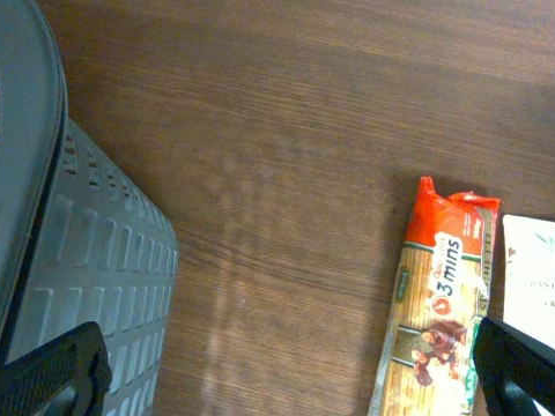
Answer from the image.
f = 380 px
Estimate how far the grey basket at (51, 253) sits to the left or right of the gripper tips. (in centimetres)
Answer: The side-to-side move that centers the gripper on the grey basket at (51, 253) is 9.6 centimetres to the left.
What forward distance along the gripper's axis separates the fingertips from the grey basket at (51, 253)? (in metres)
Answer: Along the tool axis, the grey basket at (51, 253) sits beyond the tool tip by 0.055 metres.
